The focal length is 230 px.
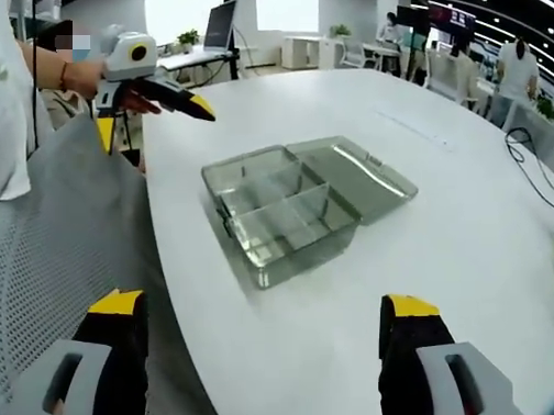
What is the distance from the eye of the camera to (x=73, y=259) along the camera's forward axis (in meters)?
0.14

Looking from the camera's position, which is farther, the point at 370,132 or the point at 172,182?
the point at 370,132

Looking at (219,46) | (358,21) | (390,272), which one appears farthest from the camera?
(358,21)

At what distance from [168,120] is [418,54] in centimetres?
399.8

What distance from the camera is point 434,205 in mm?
285

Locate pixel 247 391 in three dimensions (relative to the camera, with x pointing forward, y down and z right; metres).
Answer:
(0.139, 0.145, -0.020)

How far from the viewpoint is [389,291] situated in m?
0.20

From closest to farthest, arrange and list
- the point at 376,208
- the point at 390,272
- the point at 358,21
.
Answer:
the point at 390,272 < the point at 376,208 < the point at 358,21

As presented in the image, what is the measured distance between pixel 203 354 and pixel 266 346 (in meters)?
0.05

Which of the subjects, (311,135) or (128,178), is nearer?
(128,178)

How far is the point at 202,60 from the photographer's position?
2.350 feet

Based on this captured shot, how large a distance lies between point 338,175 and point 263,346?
0.22 metres

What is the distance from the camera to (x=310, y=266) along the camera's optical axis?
0.727 ft

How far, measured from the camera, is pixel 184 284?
8.23 inches

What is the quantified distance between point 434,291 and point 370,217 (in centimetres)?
11.1

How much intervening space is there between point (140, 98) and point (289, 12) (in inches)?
210.55

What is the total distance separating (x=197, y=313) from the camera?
18.8 cm

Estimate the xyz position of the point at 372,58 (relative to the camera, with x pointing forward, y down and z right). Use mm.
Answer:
(2810, -2240, 1494)

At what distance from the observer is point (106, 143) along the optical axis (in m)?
0.20

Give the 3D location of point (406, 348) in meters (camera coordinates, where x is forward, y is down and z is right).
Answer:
(0.086, 0.070, 0.064)

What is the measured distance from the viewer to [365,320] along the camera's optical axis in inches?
7.17

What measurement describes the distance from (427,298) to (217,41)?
1092 mm
